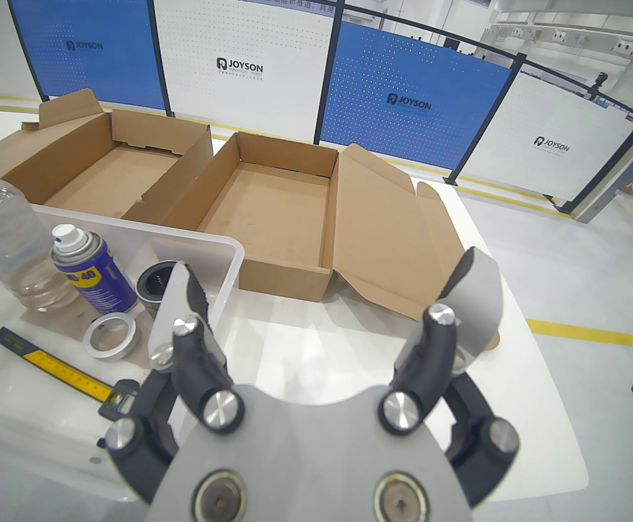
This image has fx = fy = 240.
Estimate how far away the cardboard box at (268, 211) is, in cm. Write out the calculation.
Real size ≈ 52.8 cm
Opposite edges: (148, 190), (461, 245)
Size in the image = √((461 - 148)² + (245 - 190)²) = 318 px
Distance from the camera = focal length · real size / size in the image = 240 · 52.8 / 318 = 39.8 cm
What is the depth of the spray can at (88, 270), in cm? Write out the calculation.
Real size ≈ 4.4 cm
Opposite edges: (73, 285), (110, 251)
Size in the image = √((110 - 73)² + (285 - 251)²) = 50 px
Distance from the camera = focal length · real size / size in the image = 240 · 4.4 / 50 = 21.1 cm
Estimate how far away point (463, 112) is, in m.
1.995
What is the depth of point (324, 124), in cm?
223.8
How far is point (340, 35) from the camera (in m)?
1.736
